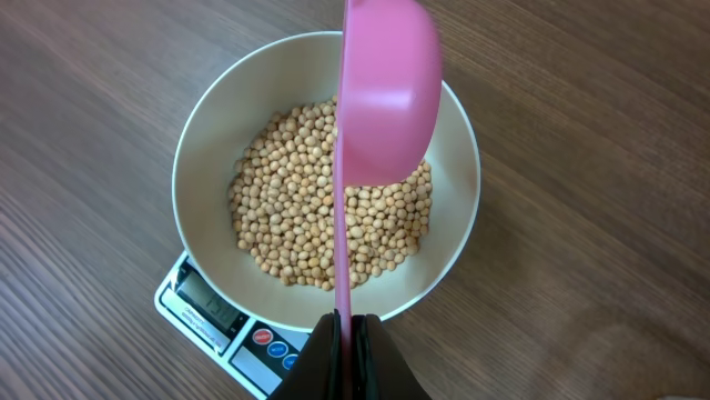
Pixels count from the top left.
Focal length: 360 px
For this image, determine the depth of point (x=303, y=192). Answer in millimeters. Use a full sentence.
The distance from the camera to point (x=303, y=192) is 237 mm.
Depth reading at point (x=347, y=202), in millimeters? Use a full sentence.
From the viewpoint of this photo, point (x=347, y=202) is 240 mm away.
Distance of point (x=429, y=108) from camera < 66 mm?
nope
